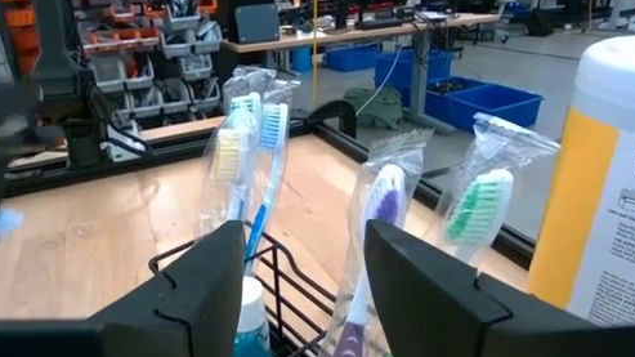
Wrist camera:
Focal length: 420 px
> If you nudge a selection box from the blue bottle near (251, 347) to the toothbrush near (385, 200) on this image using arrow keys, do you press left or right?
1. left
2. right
2.
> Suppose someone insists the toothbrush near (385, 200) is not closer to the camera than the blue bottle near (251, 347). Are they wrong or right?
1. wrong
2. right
1.
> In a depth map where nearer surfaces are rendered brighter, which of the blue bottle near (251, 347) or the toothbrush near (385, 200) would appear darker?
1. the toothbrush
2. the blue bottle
2.
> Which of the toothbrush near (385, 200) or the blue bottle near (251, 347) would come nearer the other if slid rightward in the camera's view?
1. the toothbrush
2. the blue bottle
2.
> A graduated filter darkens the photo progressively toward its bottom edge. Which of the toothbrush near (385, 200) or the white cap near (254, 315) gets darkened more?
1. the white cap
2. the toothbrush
1.
